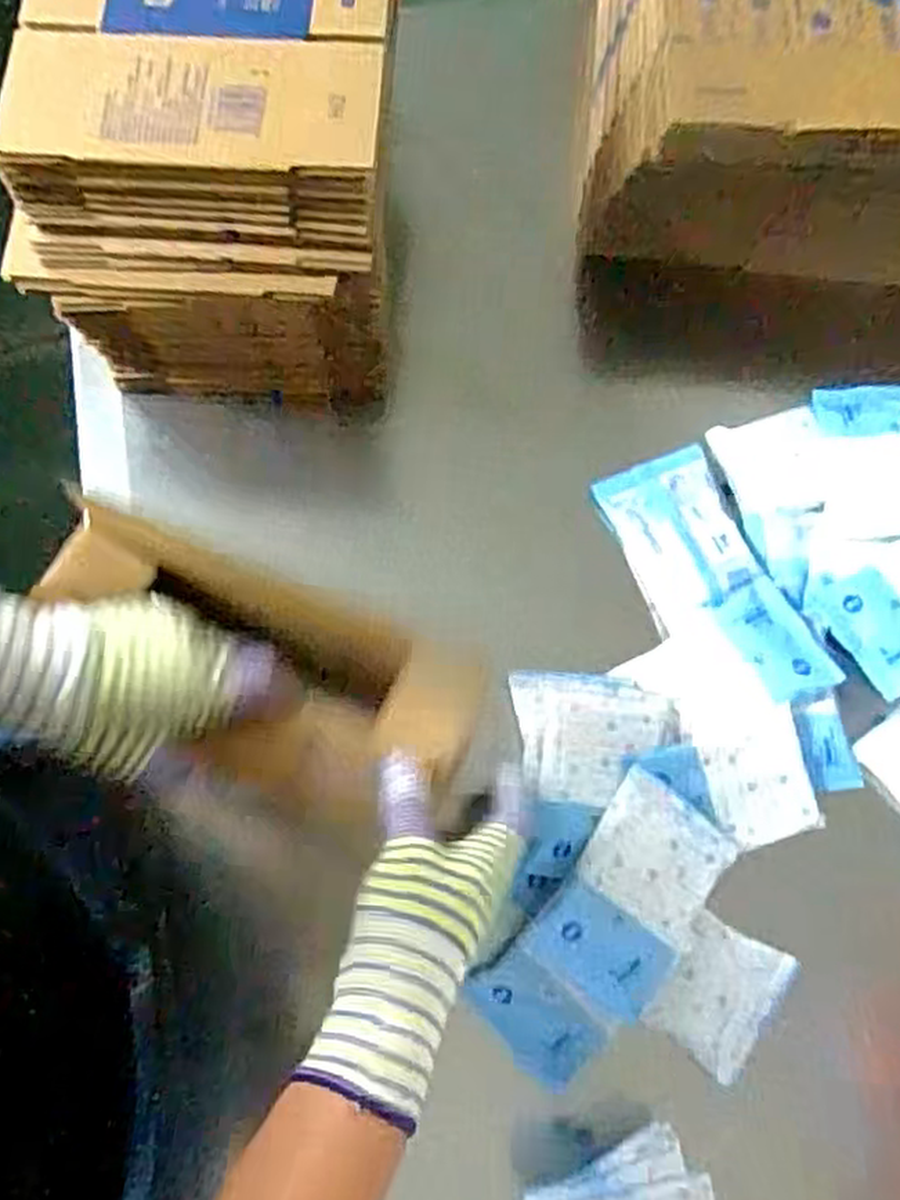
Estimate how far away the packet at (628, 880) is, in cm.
54.3
